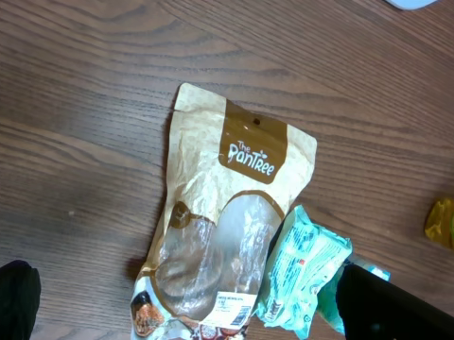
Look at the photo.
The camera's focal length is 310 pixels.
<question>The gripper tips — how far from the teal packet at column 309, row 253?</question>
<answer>240 millimetres</answer>
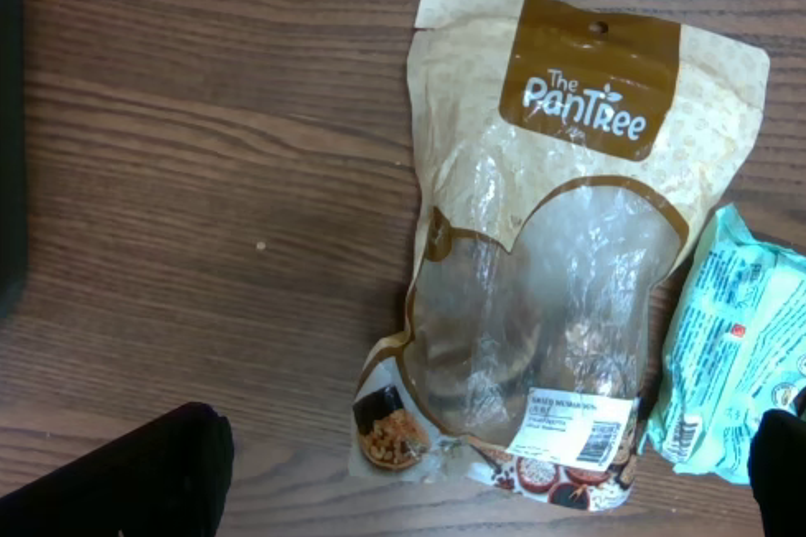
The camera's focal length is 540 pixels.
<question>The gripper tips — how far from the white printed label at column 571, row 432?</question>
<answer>148 millimetres</answer>
